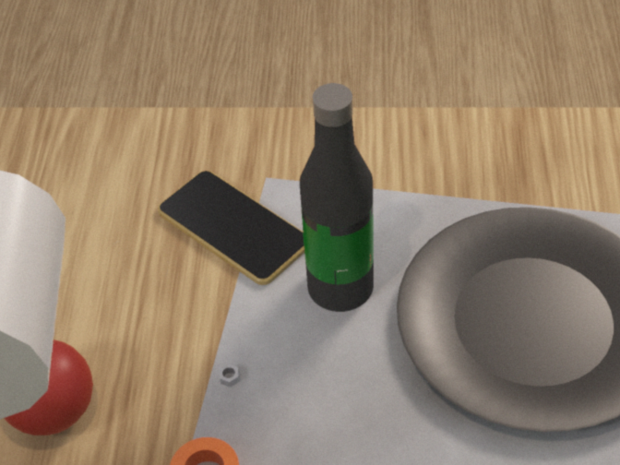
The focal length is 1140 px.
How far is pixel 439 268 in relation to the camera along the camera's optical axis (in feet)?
3.339

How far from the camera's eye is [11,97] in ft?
7.314

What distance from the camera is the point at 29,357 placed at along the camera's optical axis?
50.9 cm

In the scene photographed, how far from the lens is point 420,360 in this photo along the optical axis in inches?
37.43

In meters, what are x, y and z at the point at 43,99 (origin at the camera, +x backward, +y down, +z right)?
(-2.222, -0.259, -0.518)

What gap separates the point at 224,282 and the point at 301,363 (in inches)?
4.48

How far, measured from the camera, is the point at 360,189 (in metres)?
0.901

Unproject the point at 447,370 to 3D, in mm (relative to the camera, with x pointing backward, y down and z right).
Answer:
(-947, 115, 114)

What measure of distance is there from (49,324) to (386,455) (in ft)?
1.467

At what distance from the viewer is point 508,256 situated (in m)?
1.031

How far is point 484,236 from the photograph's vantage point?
3.409ft

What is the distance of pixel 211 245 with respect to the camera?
105.2 centimetres

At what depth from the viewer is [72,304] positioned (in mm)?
1026

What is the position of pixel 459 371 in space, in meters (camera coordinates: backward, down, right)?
(-0.948, 0.116, 0.125)
